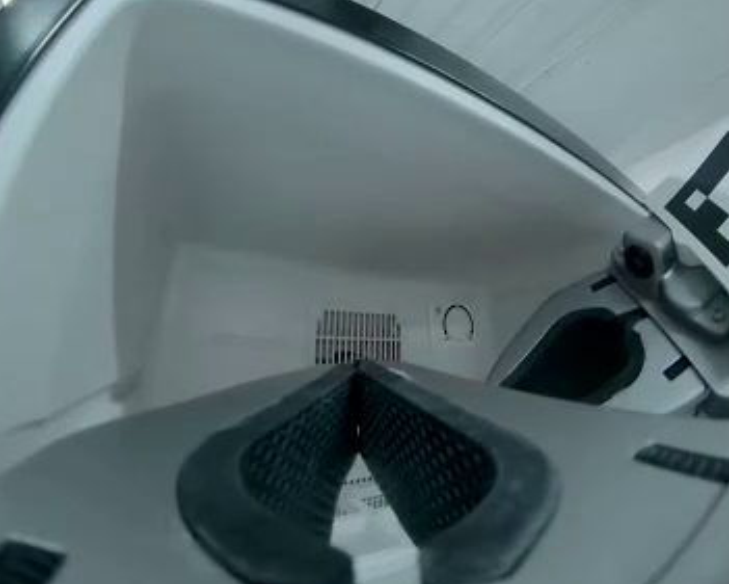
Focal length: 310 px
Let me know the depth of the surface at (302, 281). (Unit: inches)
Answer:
around 9.8 inches
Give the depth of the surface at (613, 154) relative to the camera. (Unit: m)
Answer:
around 2.614 meters
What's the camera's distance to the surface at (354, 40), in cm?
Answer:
around 7.4 centimeters
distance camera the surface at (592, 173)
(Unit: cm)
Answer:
around 14.1 centimeters
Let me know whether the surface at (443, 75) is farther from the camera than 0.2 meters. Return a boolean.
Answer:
false
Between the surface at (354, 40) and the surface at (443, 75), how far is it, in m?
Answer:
around 0.035 meters
